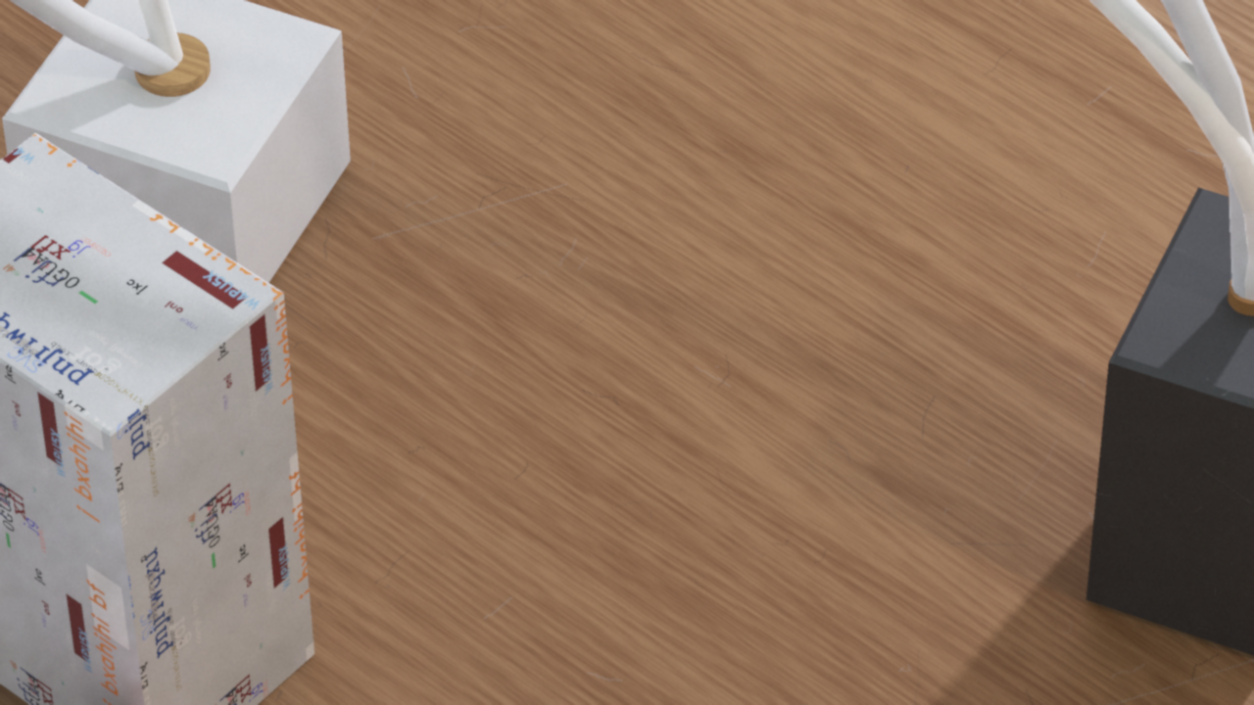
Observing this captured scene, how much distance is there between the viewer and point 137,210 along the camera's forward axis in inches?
56.64

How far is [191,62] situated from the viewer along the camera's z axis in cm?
161.2

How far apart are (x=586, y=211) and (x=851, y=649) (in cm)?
20.1

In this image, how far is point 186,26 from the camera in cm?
163.0

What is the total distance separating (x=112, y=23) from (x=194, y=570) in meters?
0.247

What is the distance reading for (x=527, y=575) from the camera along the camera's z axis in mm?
1559

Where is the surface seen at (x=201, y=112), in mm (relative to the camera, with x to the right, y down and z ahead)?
(-134, -76, 1604)

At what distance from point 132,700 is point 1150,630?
31.0 cm

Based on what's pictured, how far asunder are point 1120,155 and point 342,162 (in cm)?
25.6

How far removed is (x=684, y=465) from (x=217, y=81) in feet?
0.632

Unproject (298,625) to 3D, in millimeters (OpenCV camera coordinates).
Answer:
(-98, 82, 1521)

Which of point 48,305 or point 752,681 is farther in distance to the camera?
point 752,681

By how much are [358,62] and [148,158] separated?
137 millimetres

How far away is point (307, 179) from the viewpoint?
5.391 ft

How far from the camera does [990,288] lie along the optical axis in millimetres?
1638

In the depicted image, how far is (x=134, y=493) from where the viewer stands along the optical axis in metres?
1.408

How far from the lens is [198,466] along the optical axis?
1428 millimetres

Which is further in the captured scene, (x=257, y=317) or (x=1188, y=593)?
(x=1188, y=593)

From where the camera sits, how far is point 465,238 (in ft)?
5.428

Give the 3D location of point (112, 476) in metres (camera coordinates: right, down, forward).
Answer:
(-0.141, 0.034, 1.397)

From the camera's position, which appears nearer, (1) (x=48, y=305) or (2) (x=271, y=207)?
(1) (x=48, y=305)
